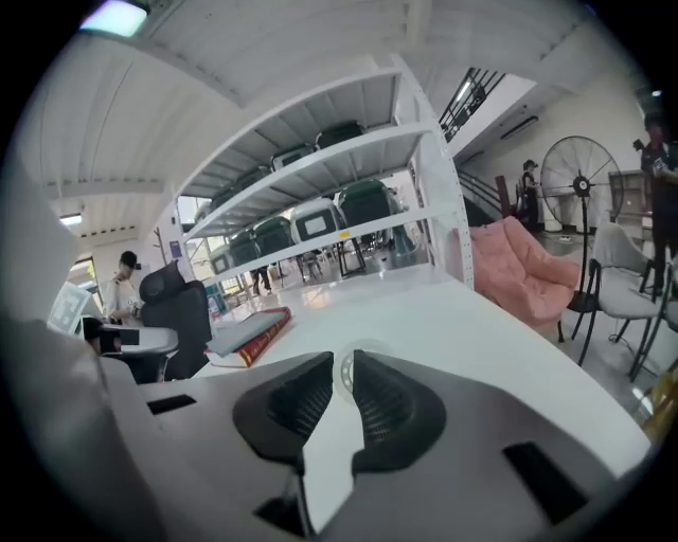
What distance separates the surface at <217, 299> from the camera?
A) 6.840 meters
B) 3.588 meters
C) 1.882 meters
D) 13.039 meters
B)
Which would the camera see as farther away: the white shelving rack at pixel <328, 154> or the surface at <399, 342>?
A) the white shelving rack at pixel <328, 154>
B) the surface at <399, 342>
A)
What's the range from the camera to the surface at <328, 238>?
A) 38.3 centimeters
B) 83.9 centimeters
B)
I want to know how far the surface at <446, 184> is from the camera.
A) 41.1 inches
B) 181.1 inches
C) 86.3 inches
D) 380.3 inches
A)
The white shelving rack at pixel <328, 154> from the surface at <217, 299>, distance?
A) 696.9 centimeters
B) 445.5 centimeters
B)
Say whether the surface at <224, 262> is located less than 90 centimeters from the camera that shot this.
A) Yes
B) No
B)
